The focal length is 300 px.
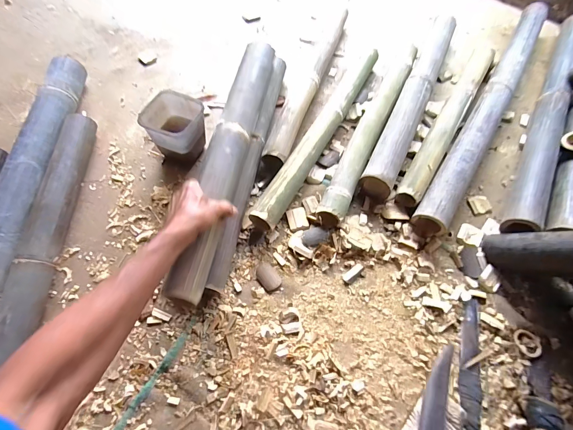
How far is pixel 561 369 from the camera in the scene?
21.69 inches

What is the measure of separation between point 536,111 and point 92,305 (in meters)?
1.103

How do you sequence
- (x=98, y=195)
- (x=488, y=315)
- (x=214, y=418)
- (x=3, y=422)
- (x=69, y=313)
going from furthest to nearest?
(x=98, y=195) > (x=488, y=315) > (x=214, y=418) > (x=69, y=313) > (x=3, y=422)

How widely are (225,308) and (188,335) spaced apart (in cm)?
8.1

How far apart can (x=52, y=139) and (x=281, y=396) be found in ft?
2.331

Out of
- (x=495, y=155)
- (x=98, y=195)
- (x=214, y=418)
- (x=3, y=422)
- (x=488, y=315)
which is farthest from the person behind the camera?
(x=495, y=155)

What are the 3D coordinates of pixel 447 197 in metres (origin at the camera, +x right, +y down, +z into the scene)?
(0.342, -0.037, 0.639)

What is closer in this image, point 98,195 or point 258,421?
point 258,421

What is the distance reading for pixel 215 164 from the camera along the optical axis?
0.560m

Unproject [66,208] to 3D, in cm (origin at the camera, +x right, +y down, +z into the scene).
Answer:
(-44.8, -1.4, 61.1)

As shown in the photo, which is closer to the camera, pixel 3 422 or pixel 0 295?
pixel 3 422

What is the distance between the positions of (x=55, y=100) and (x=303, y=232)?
0.631m

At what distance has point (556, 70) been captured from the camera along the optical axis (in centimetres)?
86.9

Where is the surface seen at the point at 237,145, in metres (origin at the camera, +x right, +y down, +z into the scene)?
(-0.097, -0.137, 0.595)

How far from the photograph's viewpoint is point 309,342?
0.562 meters

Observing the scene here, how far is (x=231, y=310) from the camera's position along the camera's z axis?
22.78 inches

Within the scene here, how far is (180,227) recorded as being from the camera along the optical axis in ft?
1.410

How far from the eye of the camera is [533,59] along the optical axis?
1.002 meters

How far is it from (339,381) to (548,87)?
977mm

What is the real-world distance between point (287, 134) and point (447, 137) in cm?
38.7

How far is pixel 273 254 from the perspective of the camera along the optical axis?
631mm

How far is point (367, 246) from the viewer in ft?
2.080

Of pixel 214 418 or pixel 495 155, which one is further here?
pixel 495 155
